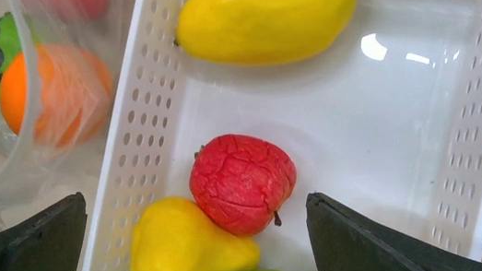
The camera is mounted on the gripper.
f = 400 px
[request] The red fruit seen at (243, 173) - right of the hand or not? Return a boolean.
[reply] true
[request] how far ahead of the gripper tips is the red fruit seen at (243, 173) along its axis
No need to be exact. Don't use digits.
[reply] seven centimetres
